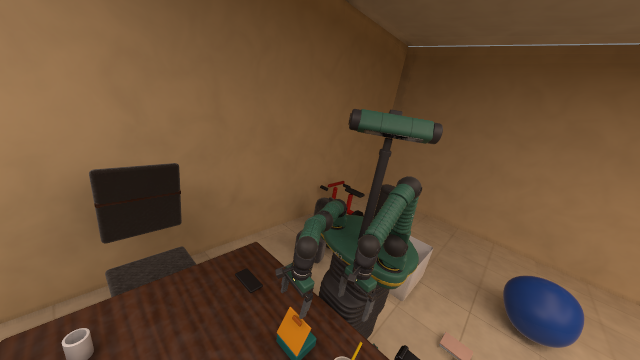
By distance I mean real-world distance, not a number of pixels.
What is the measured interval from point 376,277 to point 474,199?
3.729 meters

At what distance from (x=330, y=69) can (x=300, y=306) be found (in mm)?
2794

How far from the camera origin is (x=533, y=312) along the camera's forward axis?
79.27 inches

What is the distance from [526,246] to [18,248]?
18.373 feet

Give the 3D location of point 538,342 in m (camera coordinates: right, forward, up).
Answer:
(1.914, 2.012, -1.424)

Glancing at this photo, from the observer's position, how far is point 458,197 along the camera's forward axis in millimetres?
4088

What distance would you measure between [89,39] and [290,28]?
1.645m

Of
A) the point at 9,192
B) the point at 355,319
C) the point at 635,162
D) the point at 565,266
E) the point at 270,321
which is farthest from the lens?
the point at 565,266

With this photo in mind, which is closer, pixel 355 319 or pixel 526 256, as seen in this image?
pixel 355 319

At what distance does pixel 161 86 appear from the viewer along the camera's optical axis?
5.821 ft

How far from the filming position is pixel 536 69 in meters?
3.211

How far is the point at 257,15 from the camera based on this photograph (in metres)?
2.114

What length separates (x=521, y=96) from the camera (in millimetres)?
3352

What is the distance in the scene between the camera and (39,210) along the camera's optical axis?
5.000 ft

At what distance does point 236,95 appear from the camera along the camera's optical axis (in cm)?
222.3

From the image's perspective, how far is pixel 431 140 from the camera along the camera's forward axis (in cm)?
99.0

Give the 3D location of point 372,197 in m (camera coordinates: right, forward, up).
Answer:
(0.264, 1.156, -0.088)

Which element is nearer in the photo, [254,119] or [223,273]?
[223,273]

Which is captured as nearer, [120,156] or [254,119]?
[120,156]

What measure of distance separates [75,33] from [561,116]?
5054 mm

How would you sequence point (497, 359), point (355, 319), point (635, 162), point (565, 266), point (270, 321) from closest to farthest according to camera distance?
point (270, 321) → point (355, 319) → point (497, 359) → point (635, 162) → point (565, 266)

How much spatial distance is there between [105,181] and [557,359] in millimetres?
3735

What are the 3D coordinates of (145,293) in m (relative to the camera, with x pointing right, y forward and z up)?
(-0.845, 1.113, -0.550)
